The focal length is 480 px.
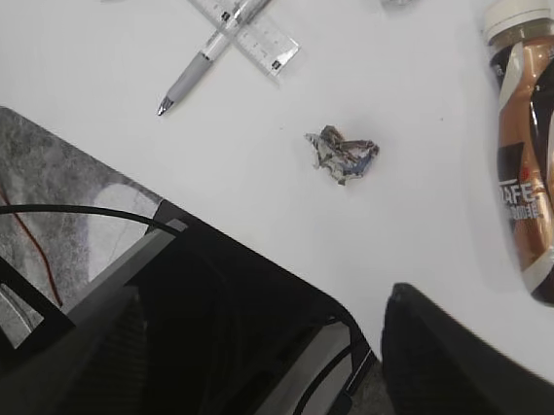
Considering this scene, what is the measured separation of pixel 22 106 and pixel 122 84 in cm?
9.4

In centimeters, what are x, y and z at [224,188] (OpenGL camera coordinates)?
(-3.8, 1.4, -34.3)

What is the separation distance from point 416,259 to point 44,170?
1.21 metres

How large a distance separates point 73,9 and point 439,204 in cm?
30.7

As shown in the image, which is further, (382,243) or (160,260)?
(160,260)

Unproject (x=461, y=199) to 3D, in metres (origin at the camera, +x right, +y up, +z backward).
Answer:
(0.115, 0.005, -0.302)

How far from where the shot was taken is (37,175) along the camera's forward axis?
1.28 m

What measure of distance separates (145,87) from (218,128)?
0.07 m

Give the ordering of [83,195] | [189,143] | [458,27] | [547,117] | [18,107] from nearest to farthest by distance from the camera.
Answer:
1. [547,117]
2. [458,27]
3. [189,143]
4. [18,107]
5. [83,195]

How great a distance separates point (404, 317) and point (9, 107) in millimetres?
396

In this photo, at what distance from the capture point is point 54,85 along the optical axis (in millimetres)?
376

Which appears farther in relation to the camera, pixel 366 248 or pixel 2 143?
pixel 2 143

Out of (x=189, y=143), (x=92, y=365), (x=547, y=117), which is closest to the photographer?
(x=92, y=365)

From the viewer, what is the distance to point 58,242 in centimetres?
127.8

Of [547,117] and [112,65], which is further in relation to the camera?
[112,65]

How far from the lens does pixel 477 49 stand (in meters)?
0.29

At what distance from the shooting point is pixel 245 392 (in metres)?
0.66

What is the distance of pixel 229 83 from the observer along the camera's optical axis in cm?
33.7

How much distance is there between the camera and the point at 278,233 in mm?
335

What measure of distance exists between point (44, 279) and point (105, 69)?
1.10m

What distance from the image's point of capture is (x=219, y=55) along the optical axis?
1.105ft

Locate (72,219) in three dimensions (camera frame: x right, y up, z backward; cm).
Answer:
(-54.4, -3.1, -126.4)

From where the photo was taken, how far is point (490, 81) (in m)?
0.29
